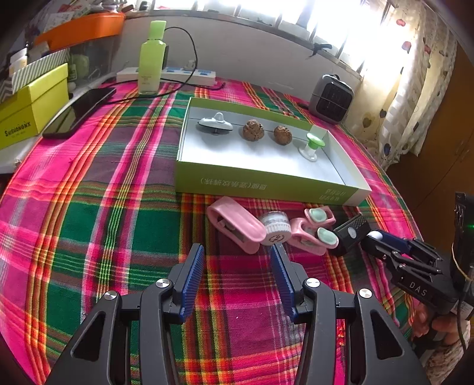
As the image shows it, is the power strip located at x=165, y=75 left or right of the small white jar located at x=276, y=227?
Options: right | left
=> left
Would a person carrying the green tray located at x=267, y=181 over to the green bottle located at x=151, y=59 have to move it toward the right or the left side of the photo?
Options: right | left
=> left
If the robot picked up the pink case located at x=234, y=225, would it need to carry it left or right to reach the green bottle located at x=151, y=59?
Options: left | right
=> left
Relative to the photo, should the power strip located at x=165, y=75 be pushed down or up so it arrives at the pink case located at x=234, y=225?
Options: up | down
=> down
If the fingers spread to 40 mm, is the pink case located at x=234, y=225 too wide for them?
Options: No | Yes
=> No
